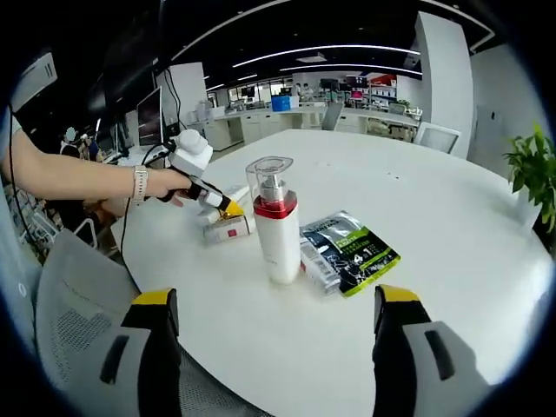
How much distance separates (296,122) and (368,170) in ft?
8.56

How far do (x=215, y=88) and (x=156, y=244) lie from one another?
6.05 meters

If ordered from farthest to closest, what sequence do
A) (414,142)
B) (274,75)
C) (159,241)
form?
(274,75)
(414,142)
(159,241)

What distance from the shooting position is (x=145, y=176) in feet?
0.77

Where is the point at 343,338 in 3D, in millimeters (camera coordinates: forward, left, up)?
(160, -77, -149)

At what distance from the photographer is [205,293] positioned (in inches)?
9.18

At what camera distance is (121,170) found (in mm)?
205

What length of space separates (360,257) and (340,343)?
13.3 centimetres

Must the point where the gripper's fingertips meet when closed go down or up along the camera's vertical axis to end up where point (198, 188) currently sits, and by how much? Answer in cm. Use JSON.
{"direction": "up", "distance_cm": 9.0}

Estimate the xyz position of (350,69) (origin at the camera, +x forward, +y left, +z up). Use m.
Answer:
(3.976, -2.239, 4.179)

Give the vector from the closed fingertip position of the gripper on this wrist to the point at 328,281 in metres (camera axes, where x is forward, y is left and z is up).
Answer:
(0.073, -0.052, -0.032)

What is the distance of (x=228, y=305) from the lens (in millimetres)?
216

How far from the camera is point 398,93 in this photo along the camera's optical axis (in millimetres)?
3522

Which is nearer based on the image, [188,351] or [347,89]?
[188,351]

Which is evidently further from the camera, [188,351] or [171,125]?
[171,125]

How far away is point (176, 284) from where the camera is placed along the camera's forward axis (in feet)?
0.81

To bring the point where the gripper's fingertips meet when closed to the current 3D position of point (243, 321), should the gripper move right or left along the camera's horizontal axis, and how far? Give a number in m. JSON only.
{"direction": "left", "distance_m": 0.052}

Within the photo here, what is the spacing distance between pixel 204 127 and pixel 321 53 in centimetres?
401.5

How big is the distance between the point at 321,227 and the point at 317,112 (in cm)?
236.7

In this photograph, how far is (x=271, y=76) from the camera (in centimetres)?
463.4

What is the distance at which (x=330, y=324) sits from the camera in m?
0.18

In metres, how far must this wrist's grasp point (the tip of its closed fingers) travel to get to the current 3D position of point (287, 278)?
0.11

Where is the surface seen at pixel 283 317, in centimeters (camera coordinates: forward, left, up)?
(19.6, -0.9, -13.4)

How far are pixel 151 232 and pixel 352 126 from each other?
7.481 feet

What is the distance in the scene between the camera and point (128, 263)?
28.6 cm

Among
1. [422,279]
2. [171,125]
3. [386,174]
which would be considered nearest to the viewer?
[422,279]

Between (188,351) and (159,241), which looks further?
(159,241)
